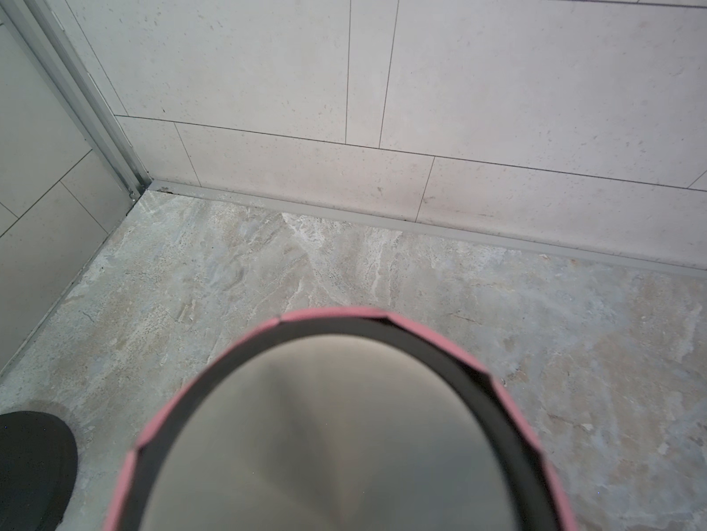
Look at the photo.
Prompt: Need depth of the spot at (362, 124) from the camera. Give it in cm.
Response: Approximately 31.4 centimetres.

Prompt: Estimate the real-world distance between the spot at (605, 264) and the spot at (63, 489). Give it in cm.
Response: Approximately 53.0 centimetres.

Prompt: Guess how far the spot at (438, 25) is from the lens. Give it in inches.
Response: Approximately 9.7 inches.

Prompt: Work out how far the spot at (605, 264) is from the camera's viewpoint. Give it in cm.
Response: Approximately 34.4 centimetres.

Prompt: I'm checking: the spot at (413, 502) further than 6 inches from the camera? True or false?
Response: False.

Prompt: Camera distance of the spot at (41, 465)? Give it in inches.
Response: Approximately 7.8 inches.

